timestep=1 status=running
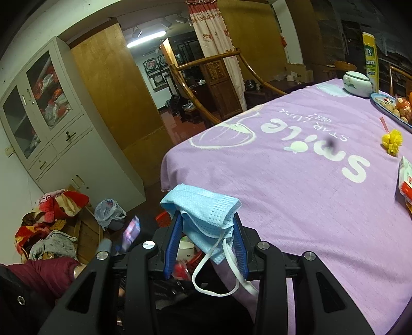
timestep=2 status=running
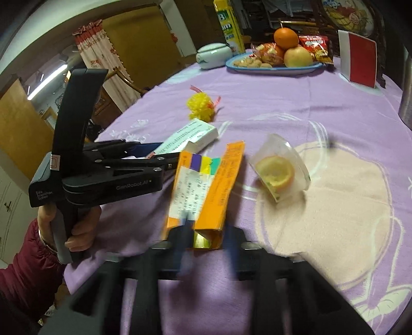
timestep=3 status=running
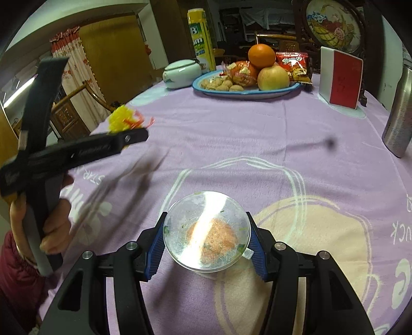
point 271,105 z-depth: 29 cm
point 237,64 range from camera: 33 cm
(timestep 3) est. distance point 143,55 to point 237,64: 232 cm
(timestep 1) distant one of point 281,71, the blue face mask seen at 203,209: point 281,71
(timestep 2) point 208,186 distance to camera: 16 cm
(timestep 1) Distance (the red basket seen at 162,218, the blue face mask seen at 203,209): 43 cm
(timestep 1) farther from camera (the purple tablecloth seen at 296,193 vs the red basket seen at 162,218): the red basket
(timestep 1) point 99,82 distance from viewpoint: 104 cm
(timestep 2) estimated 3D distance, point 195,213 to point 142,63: 222 cm
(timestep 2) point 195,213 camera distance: 14 cm
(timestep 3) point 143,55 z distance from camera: 175 cm
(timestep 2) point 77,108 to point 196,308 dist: 18 cm
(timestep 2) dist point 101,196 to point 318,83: 41 cm
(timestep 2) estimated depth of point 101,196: 10 cm
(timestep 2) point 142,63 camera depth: 157 cm
